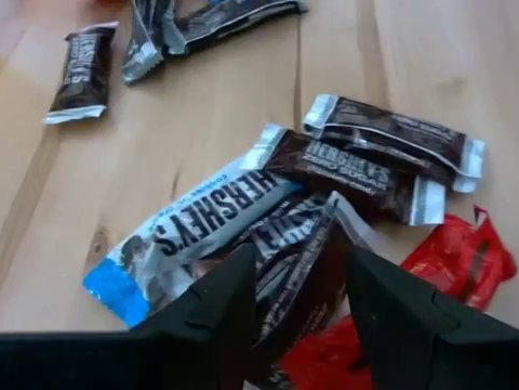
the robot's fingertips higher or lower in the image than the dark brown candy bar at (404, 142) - lower
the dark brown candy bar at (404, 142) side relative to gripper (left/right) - right
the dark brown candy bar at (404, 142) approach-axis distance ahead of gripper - 5.0 centimeters
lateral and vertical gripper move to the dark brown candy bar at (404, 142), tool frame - right 4.6 centimeters / up 2.7 centimeters
